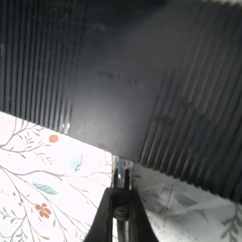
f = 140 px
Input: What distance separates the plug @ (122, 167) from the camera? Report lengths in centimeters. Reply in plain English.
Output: The plug @ (122, 167) has a depth from the camera of 8.1cm.
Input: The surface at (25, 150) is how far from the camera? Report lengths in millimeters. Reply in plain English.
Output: The depth of the surface at (25, 150) is 117mm.
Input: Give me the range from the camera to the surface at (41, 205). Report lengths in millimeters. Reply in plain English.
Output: The distance between the lens and the surface at (41, 205) is 124mm.
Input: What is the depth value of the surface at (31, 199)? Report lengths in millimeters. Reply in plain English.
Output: Looking through the camera, the surface at (31, 199) is about 126mm away.
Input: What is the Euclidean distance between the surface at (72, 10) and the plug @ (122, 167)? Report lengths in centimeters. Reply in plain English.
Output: The estimated distance from the plug @ (122, 167) to the surface at (72, 10) is 8.1cm.
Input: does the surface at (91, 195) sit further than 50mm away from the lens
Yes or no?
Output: yes
